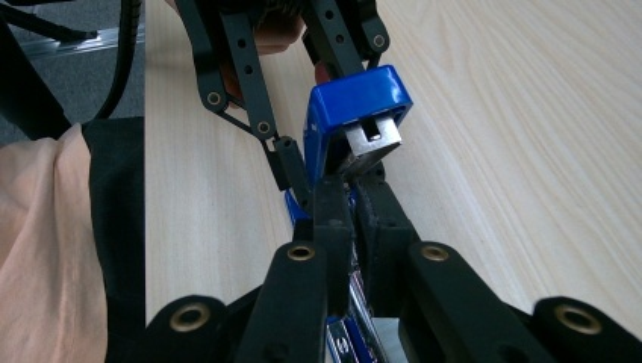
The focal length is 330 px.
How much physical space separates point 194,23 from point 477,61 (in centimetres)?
23.2

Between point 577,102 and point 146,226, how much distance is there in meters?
0.328

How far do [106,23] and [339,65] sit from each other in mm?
1475

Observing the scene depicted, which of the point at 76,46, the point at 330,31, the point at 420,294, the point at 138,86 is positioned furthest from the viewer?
the point at 76,46

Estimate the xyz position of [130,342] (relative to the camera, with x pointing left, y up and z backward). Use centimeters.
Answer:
(11.8, -10.1, -20.3)

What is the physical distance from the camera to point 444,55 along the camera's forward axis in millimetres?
273

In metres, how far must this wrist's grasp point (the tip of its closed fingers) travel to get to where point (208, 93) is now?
0.071

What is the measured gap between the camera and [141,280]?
217mm

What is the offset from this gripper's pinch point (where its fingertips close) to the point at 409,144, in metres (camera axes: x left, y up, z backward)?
(-0.055, 0.033, -0.122)

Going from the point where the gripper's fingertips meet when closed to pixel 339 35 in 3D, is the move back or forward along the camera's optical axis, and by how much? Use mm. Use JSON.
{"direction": "forward", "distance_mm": 25}

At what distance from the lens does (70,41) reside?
1.199m

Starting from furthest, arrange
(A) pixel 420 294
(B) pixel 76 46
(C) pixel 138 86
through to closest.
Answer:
(B) pixel 76 46
(C) pixel 138 86
(A) pixel 420 294

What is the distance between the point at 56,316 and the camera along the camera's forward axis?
0.615ft

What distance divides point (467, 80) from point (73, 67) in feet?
4.498

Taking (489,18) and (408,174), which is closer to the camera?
(408,174)

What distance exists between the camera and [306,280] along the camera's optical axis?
0.061 meters

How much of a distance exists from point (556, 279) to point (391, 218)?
0.173 meters

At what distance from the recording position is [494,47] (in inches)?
10.82

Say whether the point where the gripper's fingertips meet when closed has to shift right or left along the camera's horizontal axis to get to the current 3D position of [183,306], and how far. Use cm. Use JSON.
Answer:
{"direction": "left", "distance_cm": 3.3}

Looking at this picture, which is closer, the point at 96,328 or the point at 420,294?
the point at 420,294

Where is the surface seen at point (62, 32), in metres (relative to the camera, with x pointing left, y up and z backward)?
(0.914, 0.528, -1.159)

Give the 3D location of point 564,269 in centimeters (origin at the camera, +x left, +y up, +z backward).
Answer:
(-14.4, -5.3, -19.3)

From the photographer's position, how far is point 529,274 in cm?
19.3

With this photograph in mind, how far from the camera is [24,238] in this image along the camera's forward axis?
0.192 metres

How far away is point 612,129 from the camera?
0.775ft

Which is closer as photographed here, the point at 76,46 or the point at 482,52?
the point at 482,52

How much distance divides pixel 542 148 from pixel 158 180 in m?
0.270
